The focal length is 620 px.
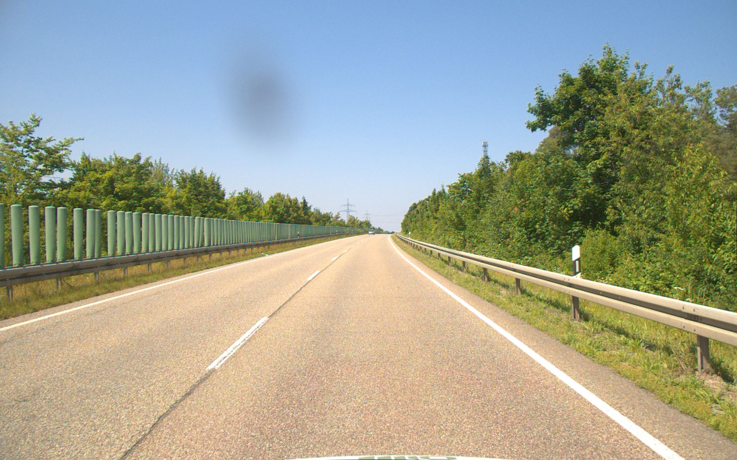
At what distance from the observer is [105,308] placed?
11.7 m

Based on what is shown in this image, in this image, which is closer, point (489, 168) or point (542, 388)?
point (542, 388)

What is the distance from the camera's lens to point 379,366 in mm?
6809

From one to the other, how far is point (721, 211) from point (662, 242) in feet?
4.80

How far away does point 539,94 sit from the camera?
1019 inches

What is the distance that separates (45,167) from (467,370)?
106 feet

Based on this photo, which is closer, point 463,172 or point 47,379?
point 47,379

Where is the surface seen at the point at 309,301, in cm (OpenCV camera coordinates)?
(-136, 149, 1293)

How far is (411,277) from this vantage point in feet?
64.7

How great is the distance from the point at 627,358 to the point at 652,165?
1442 centimetres

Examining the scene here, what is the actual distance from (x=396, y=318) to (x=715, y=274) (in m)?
6.28

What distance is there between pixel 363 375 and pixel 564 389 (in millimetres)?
2011

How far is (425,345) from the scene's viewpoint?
8.07 metres

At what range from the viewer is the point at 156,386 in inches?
235

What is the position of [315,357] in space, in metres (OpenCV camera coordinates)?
(-0.70, 1.47, 7.30)

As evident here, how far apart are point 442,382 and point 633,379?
205 centimetres

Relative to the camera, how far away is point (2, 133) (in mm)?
30800

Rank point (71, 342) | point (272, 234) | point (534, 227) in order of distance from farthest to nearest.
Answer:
point (272, 234) → point (534, 227) → point (71, 342)

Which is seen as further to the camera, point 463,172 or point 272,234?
point 463,172

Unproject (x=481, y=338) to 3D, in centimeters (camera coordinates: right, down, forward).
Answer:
(151, 150, 871)

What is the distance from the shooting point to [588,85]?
25319mm

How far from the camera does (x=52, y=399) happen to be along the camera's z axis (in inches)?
216

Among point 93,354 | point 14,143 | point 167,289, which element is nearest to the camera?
point 93,354
